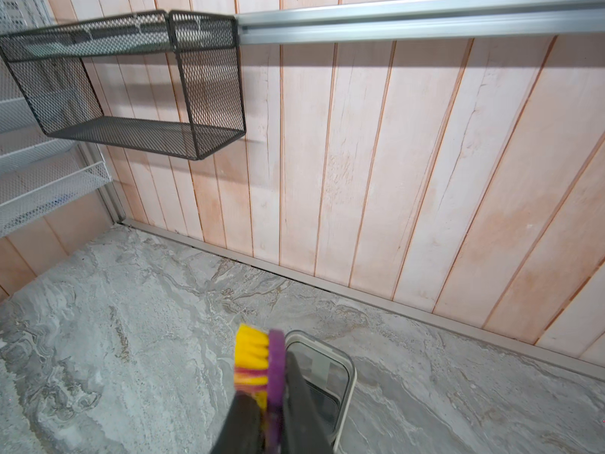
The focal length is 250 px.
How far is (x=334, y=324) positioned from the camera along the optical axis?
431 mm

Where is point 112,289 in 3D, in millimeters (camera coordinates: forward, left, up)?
(472, 385, -118)

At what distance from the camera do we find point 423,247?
421 millimetres

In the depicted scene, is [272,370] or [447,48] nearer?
[272,370]

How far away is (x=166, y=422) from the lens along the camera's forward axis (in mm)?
312

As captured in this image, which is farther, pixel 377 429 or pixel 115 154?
pixel 115 154

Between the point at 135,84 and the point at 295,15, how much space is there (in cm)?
33.4

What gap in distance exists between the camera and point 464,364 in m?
0.390

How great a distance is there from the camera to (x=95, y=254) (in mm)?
548

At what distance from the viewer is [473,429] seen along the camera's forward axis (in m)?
0.331

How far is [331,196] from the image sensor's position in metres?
0.442

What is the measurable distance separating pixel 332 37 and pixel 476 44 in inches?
5.93

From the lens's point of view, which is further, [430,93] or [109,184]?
[109,184]

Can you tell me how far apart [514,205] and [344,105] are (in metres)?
0.244

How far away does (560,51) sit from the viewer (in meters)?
0.274

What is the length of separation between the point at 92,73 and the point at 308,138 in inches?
18.23

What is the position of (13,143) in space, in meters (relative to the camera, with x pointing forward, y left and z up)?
(0.383, 0.507, 0.136)

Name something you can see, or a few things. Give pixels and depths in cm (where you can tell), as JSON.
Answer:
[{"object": "black mesh basket", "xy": [145, 129]}, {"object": "purple toothbrush", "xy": [275, 377], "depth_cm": 7.4}]
